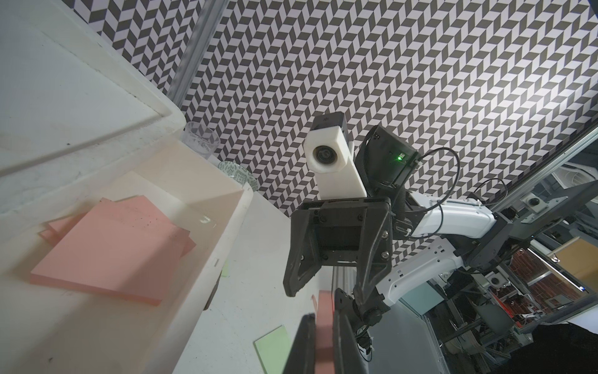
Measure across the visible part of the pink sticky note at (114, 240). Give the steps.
Real size ~ 7.5 cm
Edges: (95, 292), (126, 208)
Apparent size = sqrt((126 - 95)**2 + (292 - 208)**2) = 90 px
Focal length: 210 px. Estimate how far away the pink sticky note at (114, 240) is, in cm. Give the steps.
Depth = focal length * real size / apparent size = 210 * 7.5 / 90 = 17.5 cm
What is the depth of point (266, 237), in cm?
59.8
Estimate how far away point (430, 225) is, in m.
0.369
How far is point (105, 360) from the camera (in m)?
0.146
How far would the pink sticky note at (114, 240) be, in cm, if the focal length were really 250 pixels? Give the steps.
Depth = focal length * real size / apparent size = 250 * 7.5 / 90 = 20.8 cm
